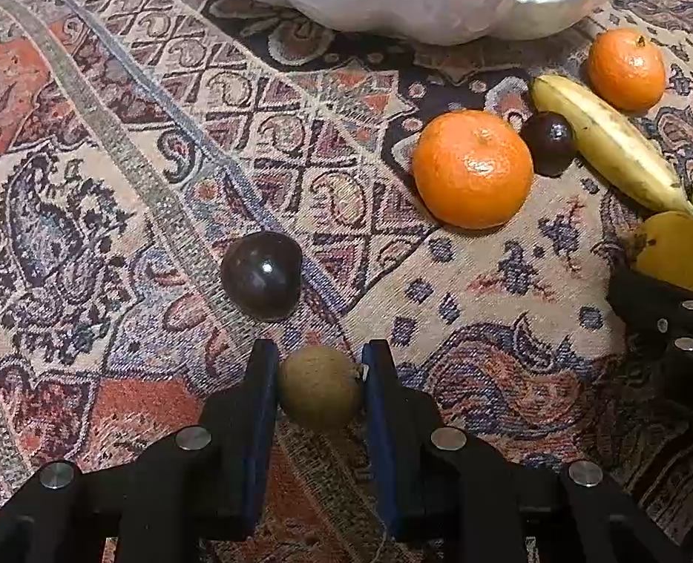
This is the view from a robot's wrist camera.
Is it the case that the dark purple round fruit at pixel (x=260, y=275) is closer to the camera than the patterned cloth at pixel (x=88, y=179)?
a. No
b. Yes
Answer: b
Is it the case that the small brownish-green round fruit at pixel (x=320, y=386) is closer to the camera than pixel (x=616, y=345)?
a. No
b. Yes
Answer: b
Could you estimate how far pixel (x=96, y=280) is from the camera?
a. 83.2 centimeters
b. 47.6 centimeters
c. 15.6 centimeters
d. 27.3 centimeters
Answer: c
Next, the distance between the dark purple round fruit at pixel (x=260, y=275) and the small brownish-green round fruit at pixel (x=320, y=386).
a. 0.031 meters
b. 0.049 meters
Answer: b
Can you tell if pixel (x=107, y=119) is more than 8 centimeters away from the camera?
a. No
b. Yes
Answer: b
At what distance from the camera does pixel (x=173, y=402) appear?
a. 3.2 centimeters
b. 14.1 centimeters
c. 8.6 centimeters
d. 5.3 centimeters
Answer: b
